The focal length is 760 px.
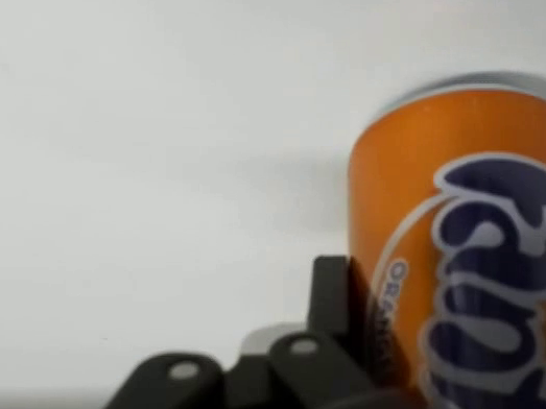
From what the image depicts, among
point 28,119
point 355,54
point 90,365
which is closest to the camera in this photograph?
point 355,54

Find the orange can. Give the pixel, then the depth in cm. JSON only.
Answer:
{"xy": [469, 127], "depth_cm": 15.2}

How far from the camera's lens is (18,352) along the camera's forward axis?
31.1 centimetres

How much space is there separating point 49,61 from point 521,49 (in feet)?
0.344

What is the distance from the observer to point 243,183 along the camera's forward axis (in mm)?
207

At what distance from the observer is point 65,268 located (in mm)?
254

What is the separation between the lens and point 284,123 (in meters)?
0.187

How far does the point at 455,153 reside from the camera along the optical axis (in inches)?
5.84

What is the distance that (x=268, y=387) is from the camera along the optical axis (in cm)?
11.9

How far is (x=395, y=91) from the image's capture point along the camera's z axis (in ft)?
0.569

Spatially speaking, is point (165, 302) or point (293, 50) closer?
point (293, 50)

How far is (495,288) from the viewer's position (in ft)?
0.428

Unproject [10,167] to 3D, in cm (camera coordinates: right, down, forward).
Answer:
(-7.0, -1.0, 21.2)

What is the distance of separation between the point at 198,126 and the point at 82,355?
153 mm

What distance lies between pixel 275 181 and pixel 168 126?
3.2 centimetres

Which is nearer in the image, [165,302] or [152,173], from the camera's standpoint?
[152,173]

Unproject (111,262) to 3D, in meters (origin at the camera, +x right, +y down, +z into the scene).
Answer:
(-0.051, 0.019, 0.248)

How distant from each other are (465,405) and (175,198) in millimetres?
116
